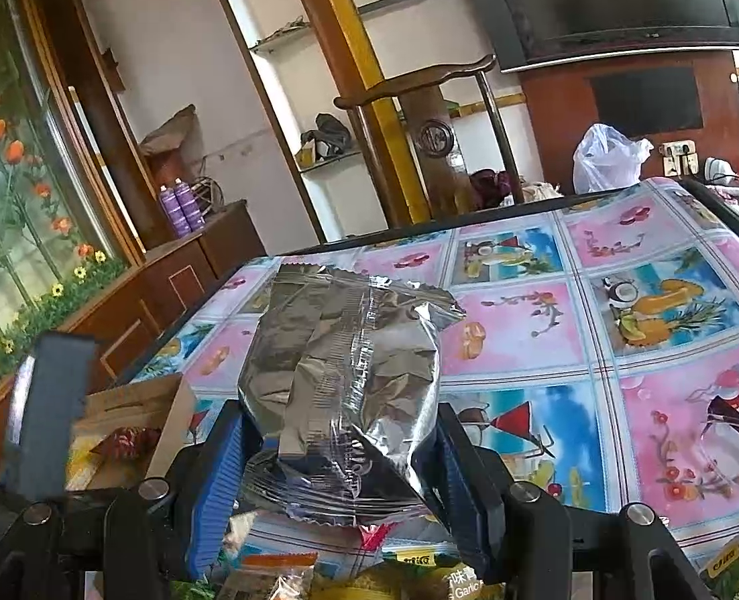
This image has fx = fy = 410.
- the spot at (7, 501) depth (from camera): 0.092 metres
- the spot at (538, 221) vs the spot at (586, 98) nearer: The spot at (538, 221)
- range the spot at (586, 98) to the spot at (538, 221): 1.151 metres
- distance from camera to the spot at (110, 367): 1.134 metres
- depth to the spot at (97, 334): 1.106 metres
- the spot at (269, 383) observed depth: 0.109 metres
